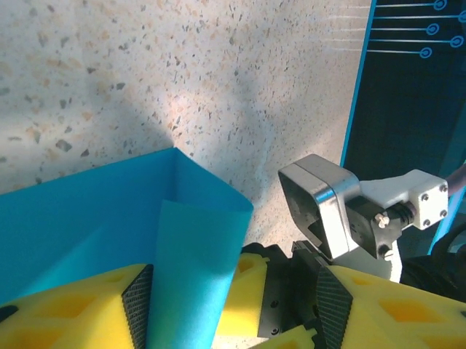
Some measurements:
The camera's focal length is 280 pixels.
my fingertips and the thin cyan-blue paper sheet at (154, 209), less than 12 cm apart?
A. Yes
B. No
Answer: A
